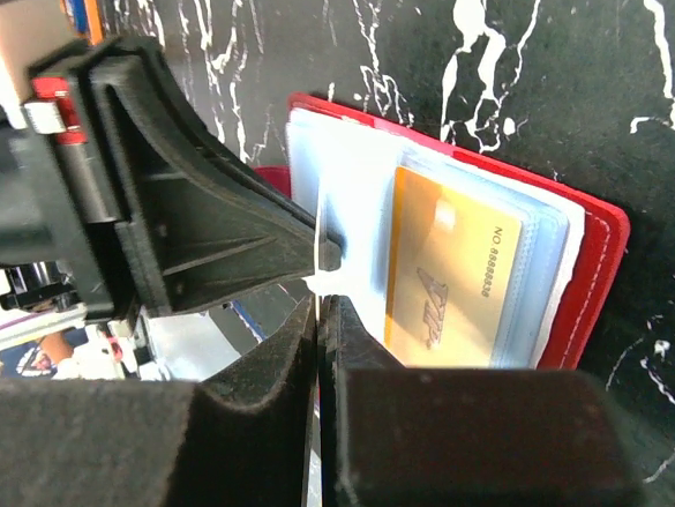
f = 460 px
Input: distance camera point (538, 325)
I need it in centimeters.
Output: 13.3 centimeters
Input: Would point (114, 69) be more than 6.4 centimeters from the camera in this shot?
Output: yes
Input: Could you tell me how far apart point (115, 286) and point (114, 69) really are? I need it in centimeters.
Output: 7.7 centimeters
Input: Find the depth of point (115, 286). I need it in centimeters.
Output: 17.1 centimeters
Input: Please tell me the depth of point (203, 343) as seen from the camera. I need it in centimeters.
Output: 53.4 centimeters
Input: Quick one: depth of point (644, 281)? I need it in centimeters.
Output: 11.5 centimeters
